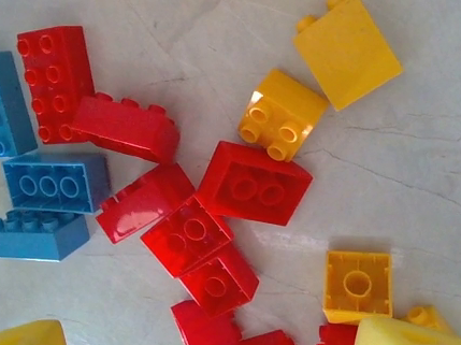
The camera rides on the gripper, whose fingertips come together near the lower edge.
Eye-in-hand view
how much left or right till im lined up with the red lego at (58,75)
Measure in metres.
About 0.080 meters to the left.
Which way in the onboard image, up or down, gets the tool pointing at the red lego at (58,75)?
Shift up.
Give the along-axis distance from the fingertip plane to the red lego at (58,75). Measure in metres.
Estimated 0.160 meters.
